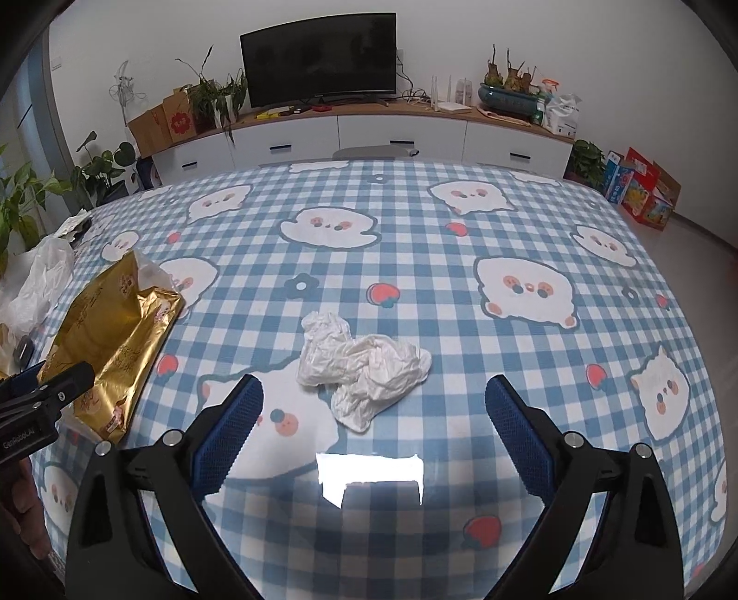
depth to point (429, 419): 0.162 metres
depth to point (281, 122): 1.081 metres
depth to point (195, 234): 0.299 metres
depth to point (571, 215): 0.307 metres
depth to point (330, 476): 0.142 metres
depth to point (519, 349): 0.189 metres
